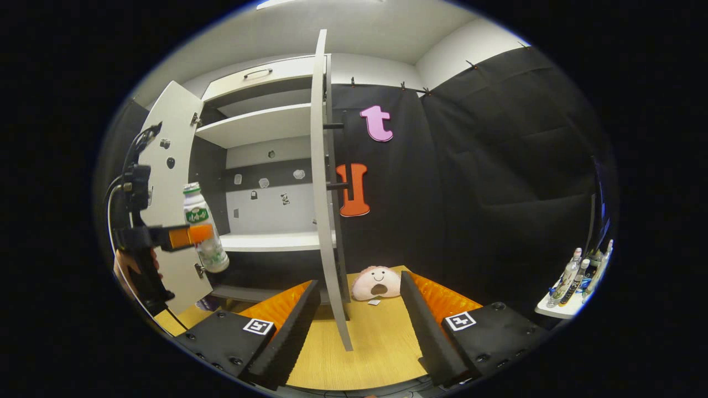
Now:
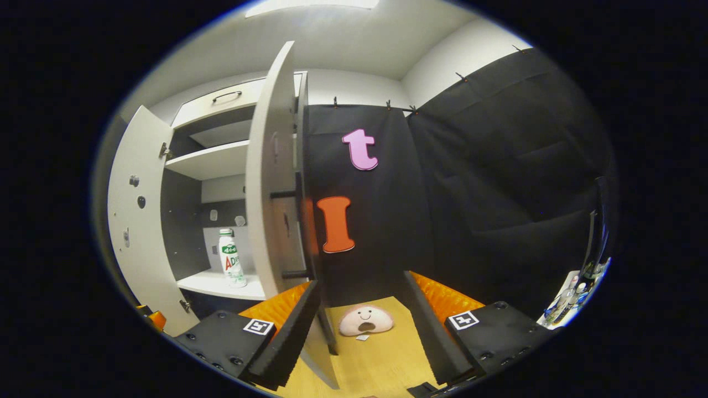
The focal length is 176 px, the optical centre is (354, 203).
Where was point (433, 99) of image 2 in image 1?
[445, 83]
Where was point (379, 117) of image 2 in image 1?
[394, 96]
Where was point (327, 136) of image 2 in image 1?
[346, 110]
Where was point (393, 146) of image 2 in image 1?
[407, 121]
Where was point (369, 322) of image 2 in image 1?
[382, 284]
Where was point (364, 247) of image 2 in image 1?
[379, 213]
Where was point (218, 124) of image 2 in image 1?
[245, 97]
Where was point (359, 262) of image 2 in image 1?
[374, 226]
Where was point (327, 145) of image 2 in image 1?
[346, 118]
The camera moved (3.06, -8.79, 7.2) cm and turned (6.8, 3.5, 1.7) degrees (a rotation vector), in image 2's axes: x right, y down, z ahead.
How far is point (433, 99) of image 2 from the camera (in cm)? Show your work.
Same point in image 1: (445, 83)
Lens distortion: too large to triangulate
Depth ~ 85.5 cm
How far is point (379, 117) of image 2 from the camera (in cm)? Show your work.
Same point in image 1: (394, 96)
Lens distortion: too large to triangulate
Depth ~ 103.8 cm
